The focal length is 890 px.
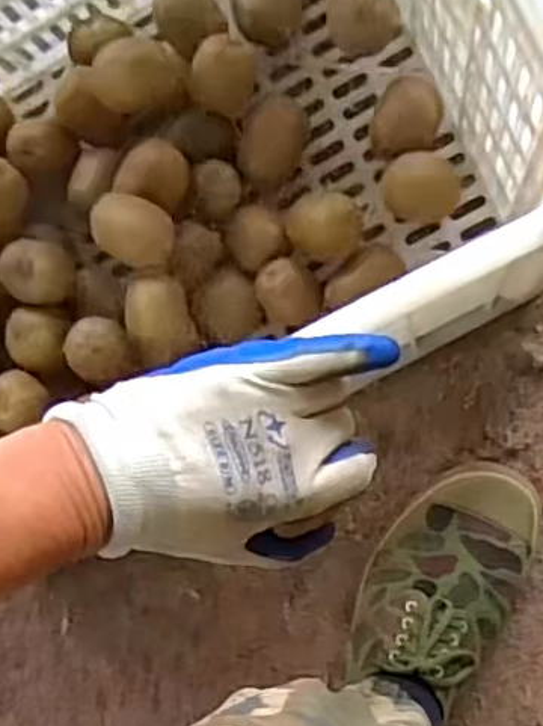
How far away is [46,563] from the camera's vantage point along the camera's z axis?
0.376m

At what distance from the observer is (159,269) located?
0.627m

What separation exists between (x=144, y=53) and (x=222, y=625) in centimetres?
41.7

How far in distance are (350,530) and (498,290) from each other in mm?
209

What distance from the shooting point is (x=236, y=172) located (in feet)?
2.212

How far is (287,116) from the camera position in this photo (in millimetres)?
666

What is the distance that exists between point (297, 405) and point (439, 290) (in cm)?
8.8

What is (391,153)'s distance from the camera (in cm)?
64.8

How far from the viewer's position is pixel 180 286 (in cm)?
63.6

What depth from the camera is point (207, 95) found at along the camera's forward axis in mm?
659

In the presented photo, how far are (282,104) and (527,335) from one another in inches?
9.47

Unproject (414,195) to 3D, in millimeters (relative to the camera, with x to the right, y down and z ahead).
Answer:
(101, -112, 644)

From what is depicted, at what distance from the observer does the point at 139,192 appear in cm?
62.7

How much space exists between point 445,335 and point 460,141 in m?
0.137

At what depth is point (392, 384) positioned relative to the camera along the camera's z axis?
0.687 m

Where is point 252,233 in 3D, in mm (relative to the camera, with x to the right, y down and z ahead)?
(-12, -88, 662)

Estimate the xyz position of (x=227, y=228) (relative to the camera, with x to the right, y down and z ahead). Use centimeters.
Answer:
(-3.0, -9.1, 66.1)
